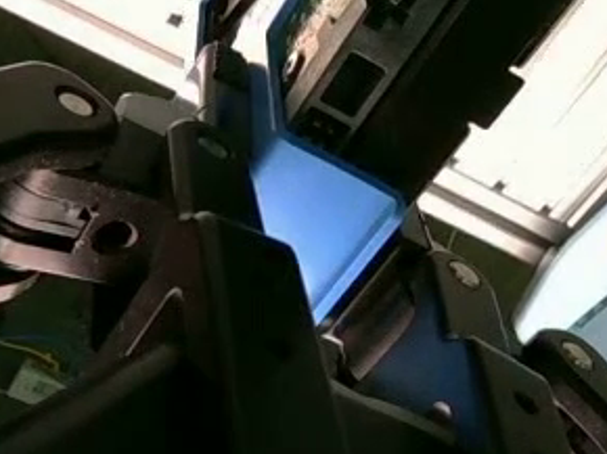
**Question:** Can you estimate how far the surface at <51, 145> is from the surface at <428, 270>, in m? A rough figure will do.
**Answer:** about 0.06 metres

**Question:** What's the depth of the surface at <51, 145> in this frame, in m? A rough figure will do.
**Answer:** about 0.10 metres

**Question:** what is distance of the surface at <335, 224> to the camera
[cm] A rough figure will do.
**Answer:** about 13 centimetres

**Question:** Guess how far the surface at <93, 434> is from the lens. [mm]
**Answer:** about 72 millimetres

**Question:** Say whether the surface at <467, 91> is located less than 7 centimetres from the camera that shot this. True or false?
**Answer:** false

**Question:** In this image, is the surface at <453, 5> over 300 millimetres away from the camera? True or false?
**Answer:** false

